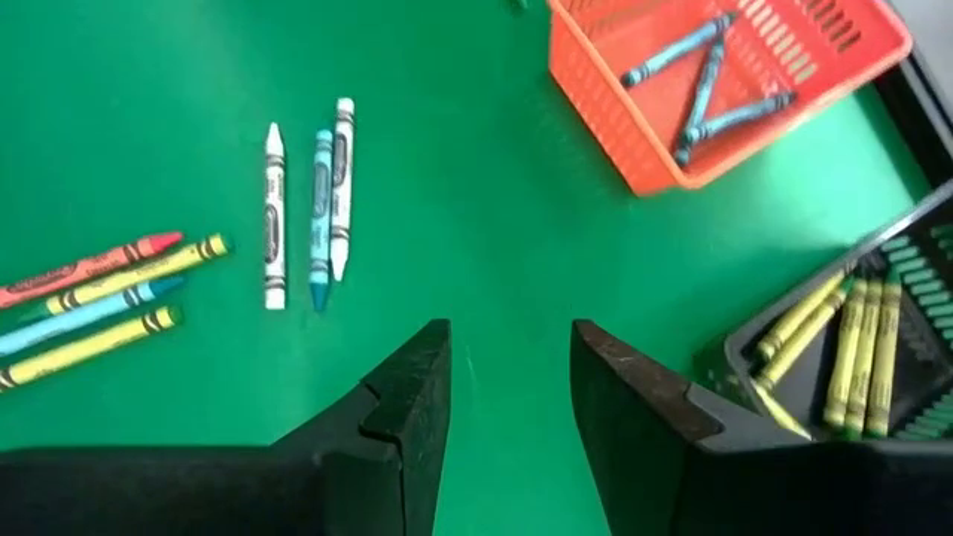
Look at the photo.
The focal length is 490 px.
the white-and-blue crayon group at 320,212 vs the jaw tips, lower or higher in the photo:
higher
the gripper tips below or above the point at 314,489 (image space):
above
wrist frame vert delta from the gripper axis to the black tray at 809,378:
8.7 cm down
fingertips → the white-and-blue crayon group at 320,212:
15.6 cm
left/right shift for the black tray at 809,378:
16.2 cm to the right
